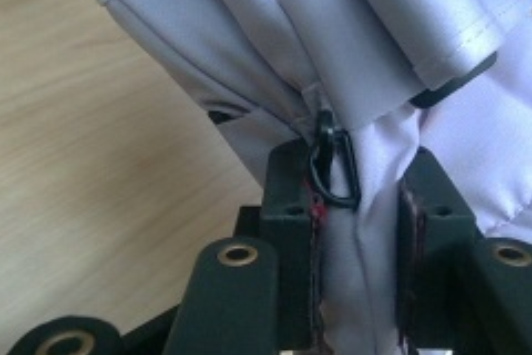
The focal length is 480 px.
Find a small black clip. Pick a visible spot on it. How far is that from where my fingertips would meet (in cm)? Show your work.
Where the fingertips would meet: pixel (342, 196), depth ~ 11.4 cm
Small black clip: pixel (331, 147), depth ~ 9.1 cm
Ahead = object depth - fingertip depth = 9.1 - 11.4 = -2.3 cm
Right of the fingertips ~ -0.4 cm
Down from the fingertips ~ -1.1 cm
Total distance = sqrt(ahead**2 + right**2 + down**2) = sqrt((-2.3)**2 + (-0.4)**2 + (-1.1)**2) = 2.6 cm
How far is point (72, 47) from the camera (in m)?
0.239
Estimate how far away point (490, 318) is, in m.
0.064
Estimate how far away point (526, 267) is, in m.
0.069
